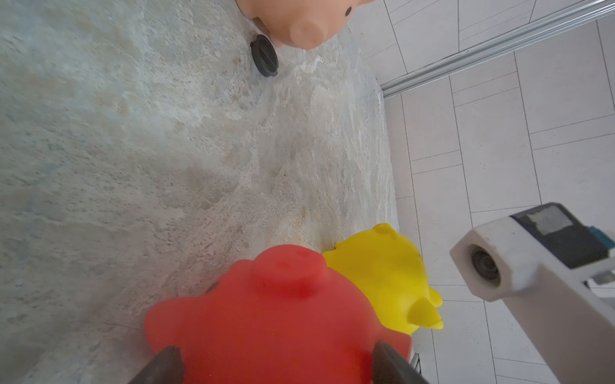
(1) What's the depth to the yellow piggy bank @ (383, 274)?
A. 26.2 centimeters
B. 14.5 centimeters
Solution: A.
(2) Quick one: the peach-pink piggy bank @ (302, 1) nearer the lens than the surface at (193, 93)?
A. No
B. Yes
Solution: A.
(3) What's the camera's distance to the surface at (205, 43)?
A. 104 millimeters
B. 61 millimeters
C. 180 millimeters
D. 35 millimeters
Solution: C.
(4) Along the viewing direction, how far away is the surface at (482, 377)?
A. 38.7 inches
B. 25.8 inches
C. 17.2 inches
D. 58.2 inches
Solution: B.
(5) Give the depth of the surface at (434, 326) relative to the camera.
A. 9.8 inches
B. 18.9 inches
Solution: A.
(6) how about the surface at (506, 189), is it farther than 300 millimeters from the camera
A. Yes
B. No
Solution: A.
